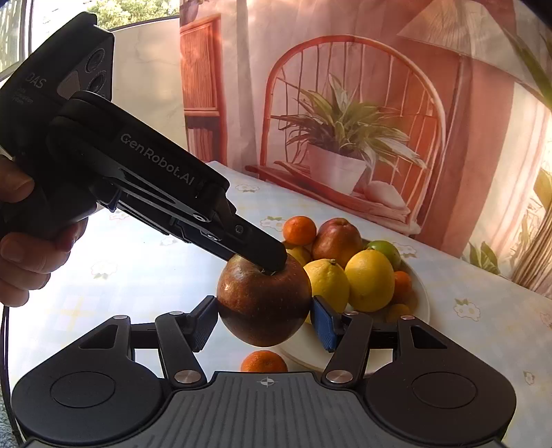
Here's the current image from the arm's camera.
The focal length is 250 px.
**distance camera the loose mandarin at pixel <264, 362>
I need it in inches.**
The camera is 7.4 inches from the loose mandarin at pixel <264, 362>.

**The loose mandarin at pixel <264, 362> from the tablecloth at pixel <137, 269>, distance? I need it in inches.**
I'd say 8.7 inches.

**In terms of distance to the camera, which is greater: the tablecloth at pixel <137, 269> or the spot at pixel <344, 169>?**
That would be the spot at pixel <344, 169>.

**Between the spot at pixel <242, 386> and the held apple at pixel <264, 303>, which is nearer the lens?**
The spot at pixel <242, 386> is closest.

